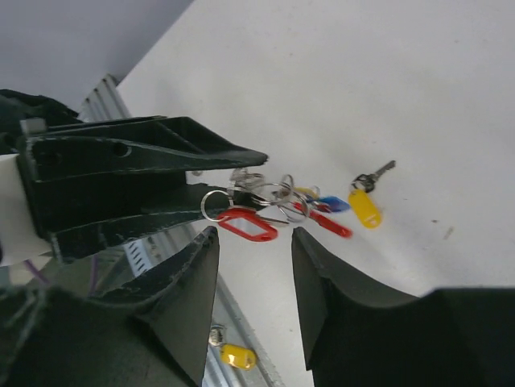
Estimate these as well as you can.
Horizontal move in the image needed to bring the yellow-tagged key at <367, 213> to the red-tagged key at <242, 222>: left.
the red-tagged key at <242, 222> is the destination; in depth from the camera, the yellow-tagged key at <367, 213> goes closer
